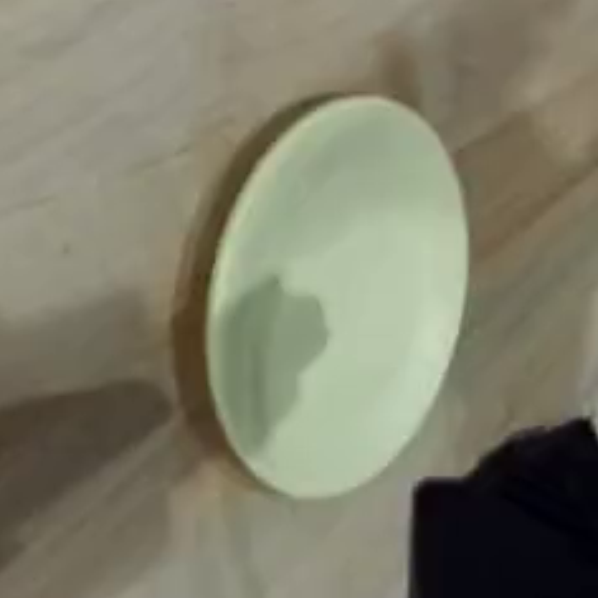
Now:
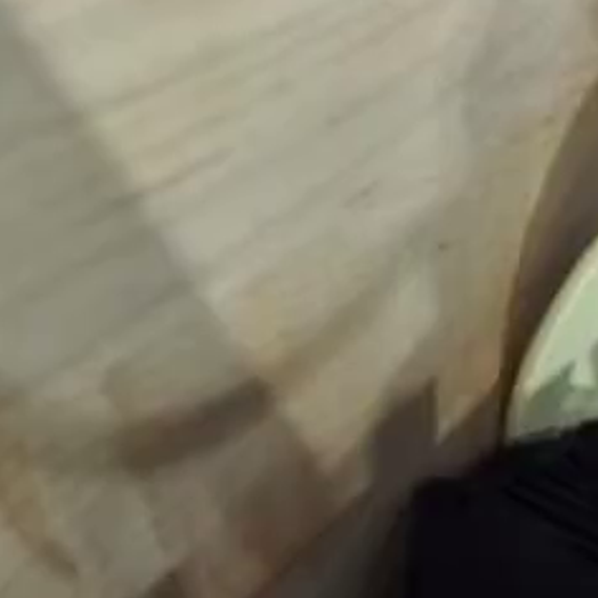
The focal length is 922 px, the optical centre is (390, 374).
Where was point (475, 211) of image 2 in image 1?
[103, 225]
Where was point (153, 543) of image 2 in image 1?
out of view
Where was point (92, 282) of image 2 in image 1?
out of view
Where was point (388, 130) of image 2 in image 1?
out of view
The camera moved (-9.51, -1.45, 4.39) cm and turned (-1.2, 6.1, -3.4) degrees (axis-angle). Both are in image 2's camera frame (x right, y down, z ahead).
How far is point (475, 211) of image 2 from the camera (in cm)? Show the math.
Same point in image 1: (103, 225)
Lens distortion: small
Without the rotation = (103, 225) rotated by (1.2, -6.1, 3.4) degrees = (0, 178)
Parallax in x = 0 - 475 = -475 px
Pixels from centre = 0 - 390 = -390 px
Depth = (focal length × move right - pixels from centre × move ahead) / parallax = (922 × (-9.51) - (-390) × 4.39) / (-475) = (-8768.22 - (-1712.1)) / (-475) = -7056.12 / (-475) = 14.9 cm
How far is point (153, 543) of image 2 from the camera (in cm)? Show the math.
Same point in image 1: out of view, so can't triangulate
Depth ≈ 10.3 cm
